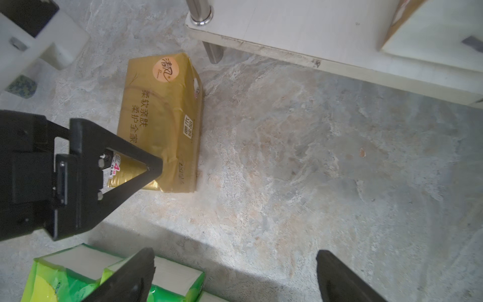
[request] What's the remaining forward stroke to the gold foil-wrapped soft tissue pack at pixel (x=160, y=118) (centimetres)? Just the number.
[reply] 13
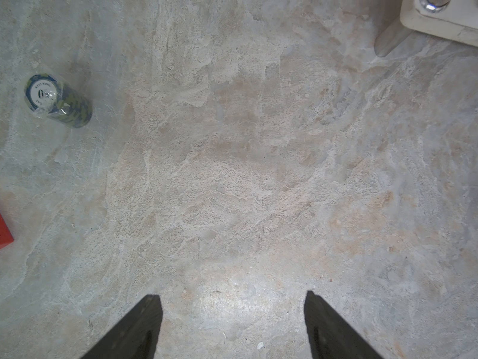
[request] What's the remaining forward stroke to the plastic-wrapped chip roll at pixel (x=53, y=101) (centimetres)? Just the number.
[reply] 15
